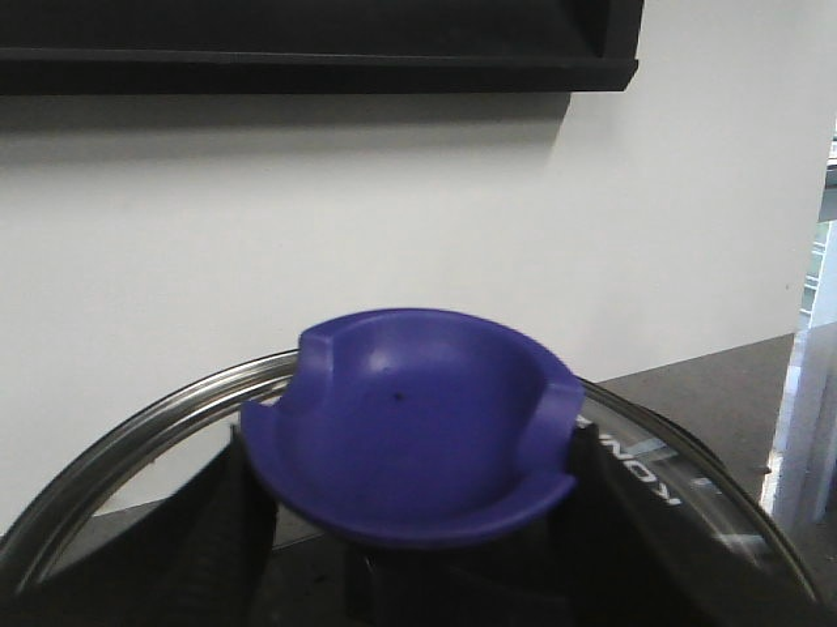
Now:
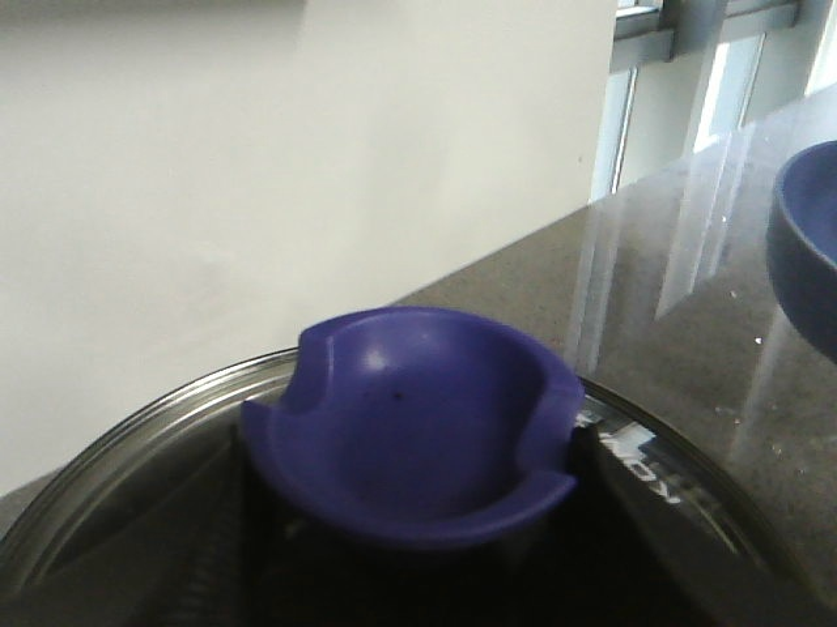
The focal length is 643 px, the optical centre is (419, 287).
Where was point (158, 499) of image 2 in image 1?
on the gripper
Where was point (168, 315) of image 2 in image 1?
hidden
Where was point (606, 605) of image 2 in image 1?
on the gripper
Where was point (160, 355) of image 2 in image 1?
hidden
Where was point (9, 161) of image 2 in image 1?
[361, 237]
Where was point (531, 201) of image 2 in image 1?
[733, 319]
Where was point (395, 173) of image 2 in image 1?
[606, 276]
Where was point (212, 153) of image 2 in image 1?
[475, 246]
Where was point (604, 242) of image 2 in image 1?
[807, 365]
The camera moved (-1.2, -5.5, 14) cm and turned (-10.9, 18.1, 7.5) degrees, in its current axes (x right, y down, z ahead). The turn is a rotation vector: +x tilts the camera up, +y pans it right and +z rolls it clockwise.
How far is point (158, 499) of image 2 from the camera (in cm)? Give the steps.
Same point in image 1: it moves with the camera, so can't triangulate
Estimated depth: about 8.3 cm
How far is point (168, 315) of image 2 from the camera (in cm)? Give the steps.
Same point in image 1: hidden, so can't triangulate
Estimated depth: about 41.0 cm
